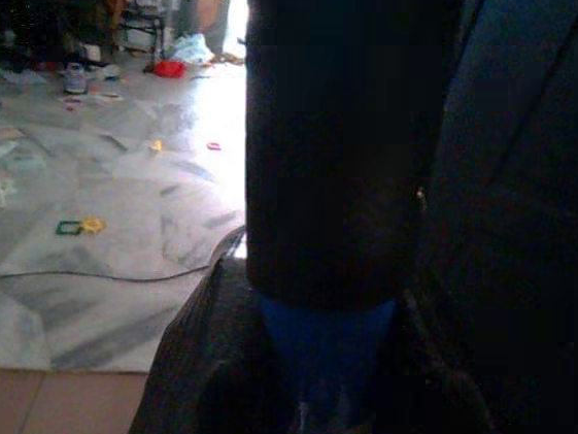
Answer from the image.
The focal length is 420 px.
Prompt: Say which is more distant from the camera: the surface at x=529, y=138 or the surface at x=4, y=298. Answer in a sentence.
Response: Looking at the surface at x=529, y=138 and the surface at x=4, y=298, the one further back is the surface at x=4, y=298.

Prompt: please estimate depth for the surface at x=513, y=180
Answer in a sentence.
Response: The surface at x=513, y=180 is at a depth of 27.2 in.

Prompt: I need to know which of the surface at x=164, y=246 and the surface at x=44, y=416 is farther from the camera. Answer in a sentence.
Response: Looking at the surface at x=164, y=246 and the surface at x=44, y=416, the one further back is the surface at x=164, y=246.

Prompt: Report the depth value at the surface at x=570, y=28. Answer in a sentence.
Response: From the look of it, the surface at x=570, y=28 is 22.9 in from the camera.

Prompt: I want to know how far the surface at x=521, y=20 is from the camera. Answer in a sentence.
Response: The depth at the surface at x=521, y=20 is 23.4 in.

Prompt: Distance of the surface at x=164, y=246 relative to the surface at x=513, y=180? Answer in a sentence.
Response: A string stretched from the surface at x=513, y=180 to the surface at x=164, y=246 would measure 41.6 in.

